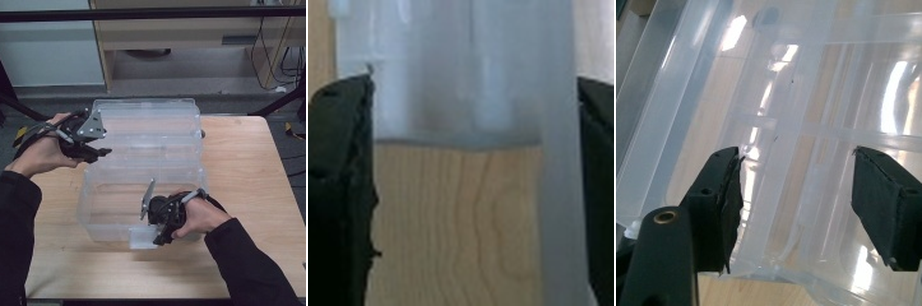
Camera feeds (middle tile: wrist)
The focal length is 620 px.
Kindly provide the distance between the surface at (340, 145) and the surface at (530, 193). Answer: About 9.3 cm, straight-line.
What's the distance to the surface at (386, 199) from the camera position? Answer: The surface at (386, 199) sits about 16.9 cm away.
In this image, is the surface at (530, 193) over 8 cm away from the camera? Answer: Yes
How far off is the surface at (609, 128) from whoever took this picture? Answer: That's 8.9 cm.
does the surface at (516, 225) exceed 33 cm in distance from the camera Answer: No
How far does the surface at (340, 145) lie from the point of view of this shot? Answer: Maybe 8.3 cm.
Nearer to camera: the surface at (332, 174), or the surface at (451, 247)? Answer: Pretty sure it's the surface at (332, 174).
